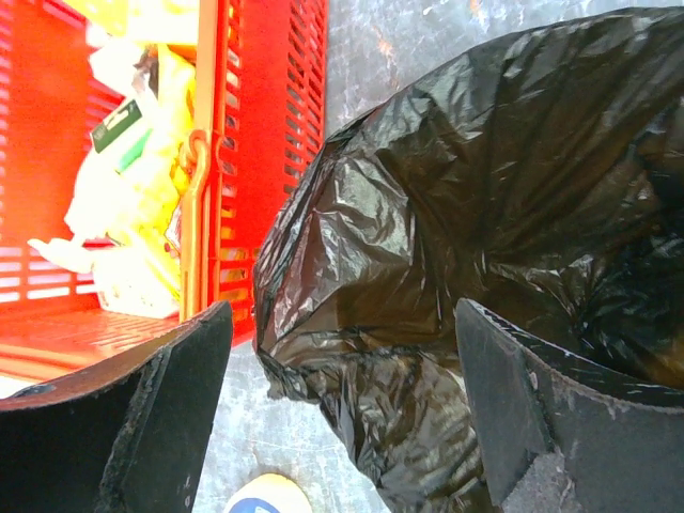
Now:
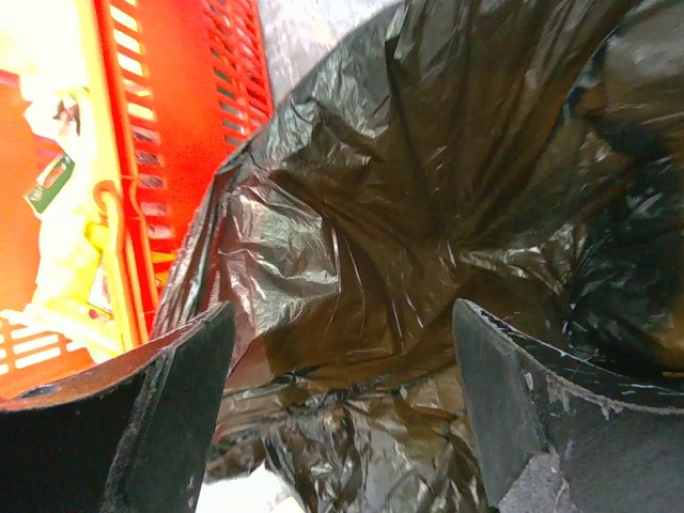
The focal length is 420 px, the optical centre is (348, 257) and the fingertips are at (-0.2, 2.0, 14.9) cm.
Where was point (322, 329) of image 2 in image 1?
[388, 294]
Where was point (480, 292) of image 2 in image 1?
[505, 298]
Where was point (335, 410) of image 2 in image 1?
[407, 357]
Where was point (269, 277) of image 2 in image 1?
[355, 239]
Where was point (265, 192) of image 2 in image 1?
[367, 166]
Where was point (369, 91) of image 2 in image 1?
[475, 99]
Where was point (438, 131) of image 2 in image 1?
[513, 148]
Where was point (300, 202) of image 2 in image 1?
[394, 181]
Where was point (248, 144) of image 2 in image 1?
[359, 122]
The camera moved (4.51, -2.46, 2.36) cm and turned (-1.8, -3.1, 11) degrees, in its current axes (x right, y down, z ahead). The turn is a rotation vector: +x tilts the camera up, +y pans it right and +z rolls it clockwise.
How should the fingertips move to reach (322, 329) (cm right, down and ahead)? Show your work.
Match in image 1: (388, 294)
Lens distortion: small
Without the rotation = (388, 294) rotated by (1.8, 3.1, -11) degrees = (416, 270)
Parallax in x = 416 - 322 = 94 px
Pixels from centre = 416 - 348 = 68 px
Depth = (focal length × move right - pixels from centre × move ahead) / parallax = (420 × 4.51 - 68 × 2.36) / 94 = (1894.2 - 160.48) / 94 = 1733.72 / 94 = 18.4 cm
Right of the camera = (x - centre x) × depth / focal length = (322 - 348) × 18.4 / 420 = -1.1 cm
Down from the camera = (y - centre y) × depth / focal length = (329 - 257) × 18.4 / 420 = 3.2 cm
From the fingertips = (right, down, depth) - fingertips = (-1.1, 3.2, 18.4) - (-0.2, 2.0, 14.9) = (-0.9, 1.2, 3.5) cm
Between the fingers? no
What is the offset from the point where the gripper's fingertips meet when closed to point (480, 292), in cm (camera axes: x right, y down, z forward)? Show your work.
Match in image 1: (505, 298)
Lens distortion: small
Without the rotation = (505, 298) rotated by (1.8, 3.1, -11) degrees = (535, 252)
Parallax in x = 535 - 480 = 55 px
Pixels from centre = 535 - 348 = 187 px
Depth = (focal length × move right - pixels from centre × move ahead) / parallax = (420 × 4.51 - 187 × 2.36) / 55 = (1894.2 - 441.32) / 55 = 1452.88 / 55 = 26.4 cm
Right of the camera = (x - centre x) × depth / focal length = (480 - 348) × 26.4 / 420 = 8.3 cm
Down from the camera = (y - centre y) × depth / focal length = (292 - 257) × 26.4 / 420 = 2.2 cm
From the fingertips = (right, down, depth) - fingertips = (8.3, 2.2, 26.4) - (-0.2, 2.0, 14.9) = (8.5, 0.2, 11.5) cm
Between the fingers? no
